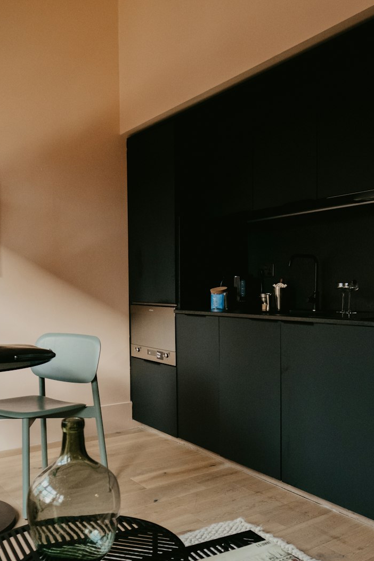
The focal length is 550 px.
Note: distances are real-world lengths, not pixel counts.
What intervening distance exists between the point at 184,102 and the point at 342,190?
126 centimetres

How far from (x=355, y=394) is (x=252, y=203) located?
1336 millimetres

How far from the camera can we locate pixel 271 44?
2.81m

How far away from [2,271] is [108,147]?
1218 mm

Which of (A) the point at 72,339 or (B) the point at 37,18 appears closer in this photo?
(A) the point at 72,339

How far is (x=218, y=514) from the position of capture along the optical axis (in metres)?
2.46

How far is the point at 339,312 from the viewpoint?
3085mm

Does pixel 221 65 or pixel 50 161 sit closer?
pixel 221 65

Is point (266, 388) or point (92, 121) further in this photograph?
point (92, 121)

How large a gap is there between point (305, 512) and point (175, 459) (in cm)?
105

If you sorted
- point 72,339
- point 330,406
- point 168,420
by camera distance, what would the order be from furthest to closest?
point 168,420, point 72,339, point 330,406

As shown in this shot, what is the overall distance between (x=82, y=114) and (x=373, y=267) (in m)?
2.31

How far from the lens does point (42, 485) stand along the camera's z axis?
1106mm

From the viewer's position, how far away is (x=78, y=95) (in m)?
3.99

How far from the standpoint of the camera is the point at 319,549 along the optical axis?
2.10 meters

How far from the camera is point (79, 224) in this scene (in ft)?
13.0

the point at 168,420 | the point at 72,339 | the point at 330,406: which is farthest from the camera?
the point at 168,420

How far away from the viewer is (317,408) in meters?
2.56

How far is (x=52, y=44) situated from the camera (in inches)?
153

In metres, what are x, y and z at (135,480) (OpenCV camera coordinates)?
(-0.28, 1.10, 2.94)

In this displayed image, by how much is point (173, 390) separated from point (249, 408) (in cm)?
77

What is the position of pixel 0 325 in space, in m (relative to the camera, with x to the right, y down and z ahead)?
(-1.22, 0.30, 3.60)

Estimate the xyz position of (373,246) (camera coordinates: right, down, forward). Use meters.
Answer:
(1.00, -0.18, 2.96)
